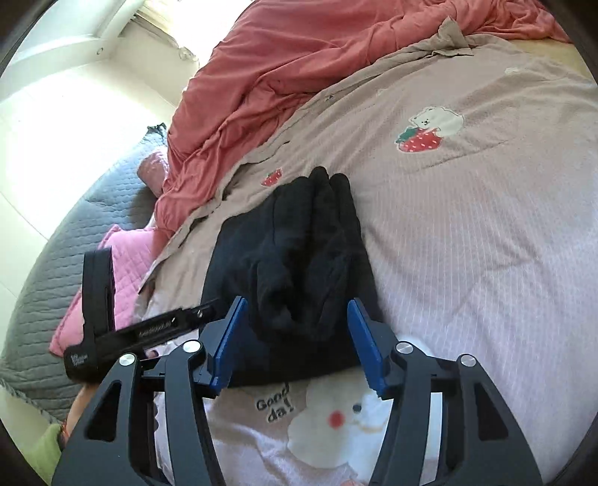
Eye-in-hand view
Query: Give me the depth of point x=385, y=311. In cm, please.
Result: 15.7
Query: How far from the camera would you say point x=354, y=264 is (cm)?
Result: 17.6
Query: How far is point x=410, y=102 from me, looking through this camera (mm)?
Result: 270
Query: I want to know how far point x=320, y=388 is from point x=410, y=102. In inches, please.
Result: 15.2
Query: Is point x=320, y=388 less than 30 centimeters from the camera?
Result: yes
